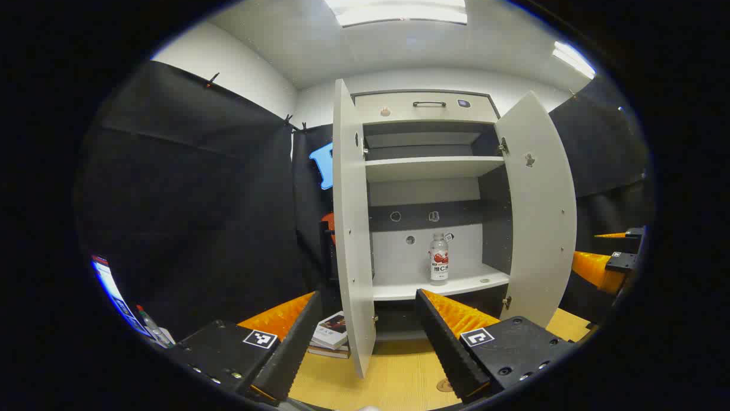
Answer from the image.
Taking depth into account, what's the distance between the cabinet near [428, 105] and the bottle near [438, 258]? 55.9 centimeters
What's the camera's distance to pixel [515, 277]? 40.5 centimeters
Please estimate how far pixel [312, 320] lies from pixel [412, 304]. 73.3 centimeters
Which is the more distant of the cabinet near [428, 105] and pixel [312, 320]? the cabinet near [428, 105]
Given 100 centimeters, is pixel [412, 304] nearer the camera than that? Yes or no? yes
